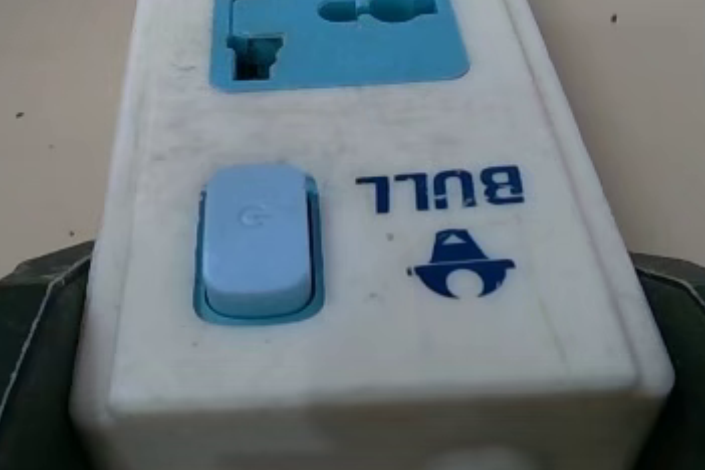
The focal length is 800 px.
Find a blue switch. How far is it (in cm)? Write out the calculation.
Pixel: (254, 238)
Edges: (201, 243), (312, 243)
Span in the image = 312 - 201 = 111 px
Real span ≈ 1.1 cm
Distance from the camera = focal length · real span / span in the image = 800 · 1.1 / 111 = 7.9 cm
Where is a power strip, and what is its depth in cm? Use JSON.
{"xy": [366, 304], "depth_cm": 7.4}
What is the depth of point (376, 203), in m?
0.083
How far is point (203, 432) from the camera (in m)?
0.071
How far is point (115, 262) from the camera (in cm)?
8.0
